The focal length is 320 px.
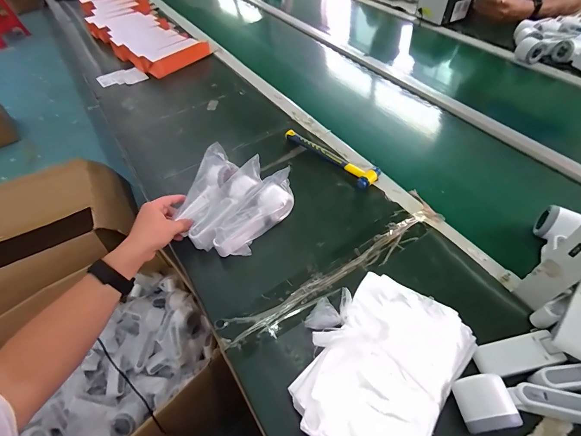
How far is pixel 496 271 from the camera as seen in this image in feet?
1.678

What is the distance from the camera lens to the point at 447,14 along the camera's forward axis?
1.096 metres

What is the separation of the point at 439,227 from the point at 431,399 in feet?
0.965

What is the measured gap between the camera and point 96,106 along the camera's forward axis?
7.447 ft

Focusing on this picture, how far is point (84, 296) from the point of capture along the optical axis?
17.18 inches

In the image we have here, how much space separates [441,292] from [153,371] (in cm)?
75.7

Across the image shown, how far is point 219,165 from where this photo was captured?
61.6 centimetres

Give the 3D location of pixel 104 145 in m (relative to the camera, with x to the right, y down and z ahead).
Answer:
(-1.210, -0.470, 2.057)

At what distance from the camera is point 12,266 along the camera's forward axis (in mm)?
950

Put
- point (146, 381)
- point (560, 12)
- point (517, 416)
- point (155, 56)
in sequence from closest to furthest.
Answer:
point (517, 416), point (146, 381), point (155, 56), point (560, 12)

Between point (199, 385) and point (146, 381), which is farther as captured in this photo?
point (146, 381)

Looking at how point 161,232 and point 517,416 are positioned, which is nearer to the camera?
point 517,416

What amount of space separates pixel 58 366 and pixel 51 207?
3.435 feet

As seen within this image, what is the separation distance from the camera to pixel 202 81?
3.206 feet

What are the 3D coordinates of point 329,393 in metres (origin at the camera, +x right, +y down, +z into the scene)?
(0.048, 0.212, 0.382)

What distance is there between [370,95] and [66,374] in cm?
200.1

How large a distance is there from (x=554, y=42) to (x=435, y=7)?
387 millimetres

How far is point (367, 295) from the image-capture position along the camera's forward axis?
452mm

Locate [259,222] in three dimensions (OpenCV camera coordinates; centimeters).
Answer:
(-5.4, 0.9, 55.4)

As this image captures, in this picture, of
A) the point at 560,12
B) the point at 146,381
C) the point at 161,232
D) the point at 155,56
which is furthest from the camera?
the point at 560,12

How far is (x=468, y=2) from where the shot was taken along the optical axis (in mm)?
1084

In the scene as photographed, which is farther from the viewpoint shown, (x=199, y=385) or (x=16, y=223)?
(x=16, y=223)

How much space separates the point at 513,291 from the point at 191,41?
1.103 metres
